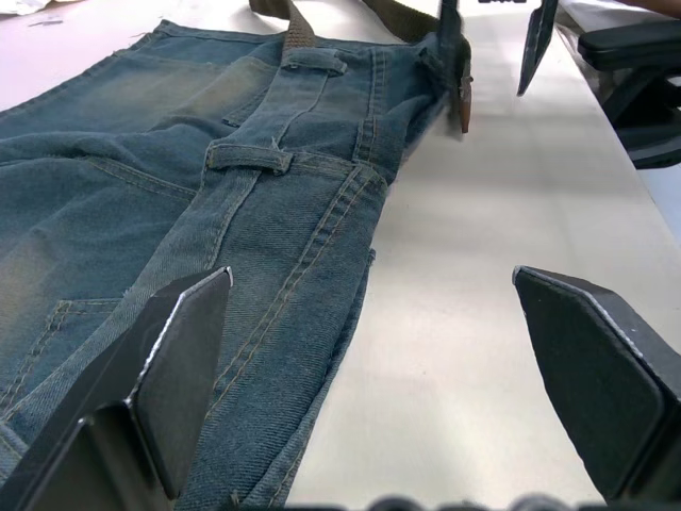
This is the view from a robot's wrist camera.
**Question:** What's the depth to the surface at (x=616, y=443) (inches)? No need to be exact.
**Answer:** The camera is 3 in from the surface at (x=616, y=443).

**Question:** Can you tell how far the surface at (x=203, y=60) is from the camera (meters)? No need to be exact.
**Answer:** Roughly 0.41 m.

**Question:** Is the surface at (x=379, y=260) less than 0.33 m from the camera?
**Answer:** Yep.

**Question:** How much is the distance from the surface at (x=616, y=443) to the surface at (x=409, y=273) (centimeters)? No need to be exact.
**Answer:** About 15 cm.

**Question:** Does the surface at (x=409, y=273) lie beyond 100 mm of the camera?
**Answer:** Yep.

